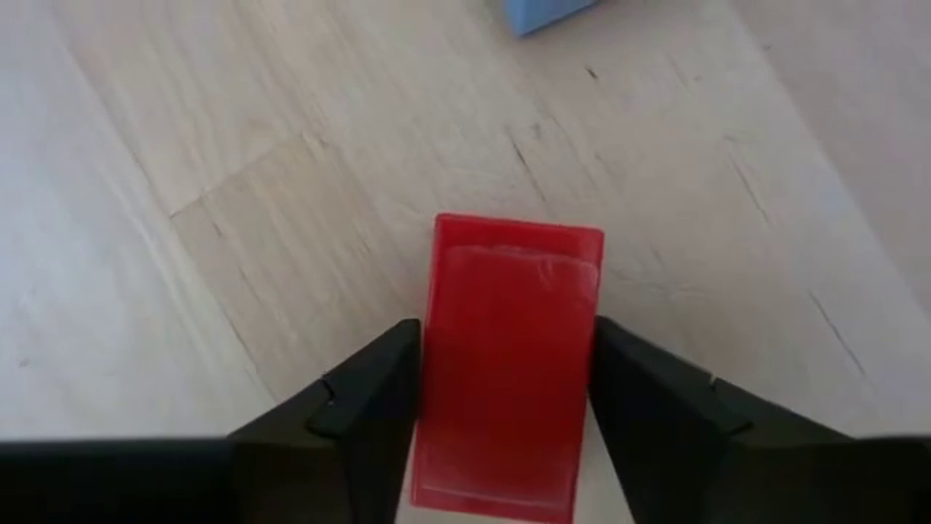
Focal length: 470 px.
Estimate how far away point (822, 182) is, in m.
0.099
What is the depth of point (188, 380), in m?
0.113
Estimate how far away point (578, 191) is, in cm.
10.4
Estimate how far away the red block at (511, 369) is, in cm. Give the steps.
Actual size ≈ 3.2 cm
Edge pixels: (423, 360), (586, 377)
Size in pixels = √((586 - 423)² + (377 - 360)²) = 164 px
Distance from the camera = focal length · actual size / size in pixels = 470 · 3.2 / 164 = 9.2 cm
